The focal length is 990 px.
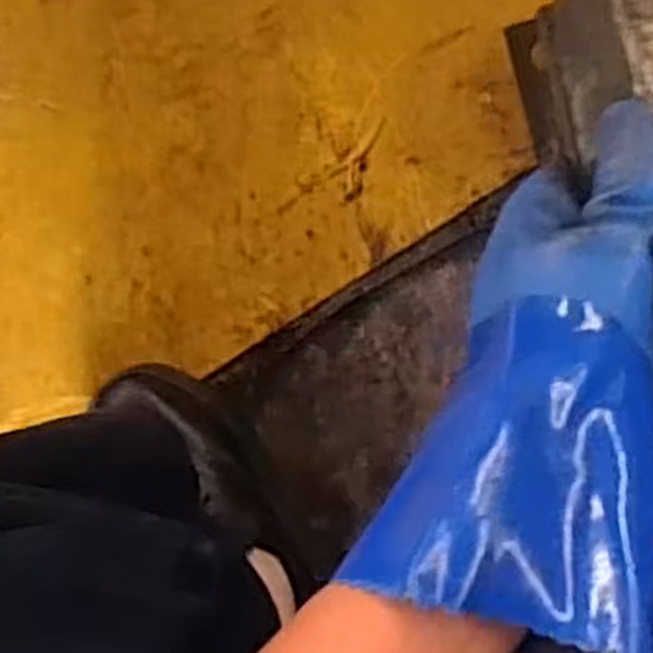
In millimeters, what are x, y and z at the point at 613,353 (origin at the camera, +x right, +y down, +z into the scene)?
(102, 10, 346)

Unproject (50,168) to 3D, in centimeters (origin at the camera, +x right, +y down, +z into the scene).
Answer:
(-20.9, -12.1, 76.0)

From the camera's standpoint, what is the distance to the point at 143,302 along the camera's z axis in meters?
0.761

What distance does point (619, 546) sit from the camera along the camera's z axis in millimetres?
316

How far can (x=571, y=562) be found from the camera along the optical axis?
310mm

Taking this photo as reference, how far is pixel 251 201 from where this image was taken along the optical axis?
74.0cm

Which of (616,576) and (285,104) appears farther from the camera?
(285,104)

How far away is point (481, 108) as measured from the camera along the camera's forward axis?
27.68 inches

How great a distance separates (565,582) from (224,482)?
0.422 m

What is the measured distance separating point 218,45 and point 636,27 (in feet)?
1.368

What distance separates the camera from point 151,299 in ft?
2.490

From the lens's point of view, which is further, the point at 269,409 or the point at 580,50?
the point at 269,409

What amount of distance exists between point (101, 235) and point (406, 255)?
232 mm

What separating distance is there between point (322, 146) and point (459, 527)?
1.502ft

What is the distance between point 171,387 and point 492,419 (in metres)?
0.432

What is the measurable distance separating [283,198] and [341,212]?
4.5 centimetres

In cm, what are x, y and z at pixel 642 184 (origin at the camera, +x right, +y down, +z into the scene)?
(12.0, -5.4, 36.4)

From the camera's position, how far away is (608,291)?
352 millimetres

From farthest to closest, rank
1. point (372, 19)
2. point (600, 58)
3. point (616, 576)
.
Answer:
point (372, 19) > point (600, 58) > point (616, 576)

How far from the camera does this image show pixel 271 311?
2.437 feet

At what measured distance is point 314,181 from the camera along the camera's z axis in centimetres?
73.1

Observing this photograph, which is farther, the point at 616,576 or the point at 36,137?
the point at 36,137

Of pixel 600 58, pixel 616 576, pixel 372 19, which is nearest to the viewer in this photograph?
pixel 616 576
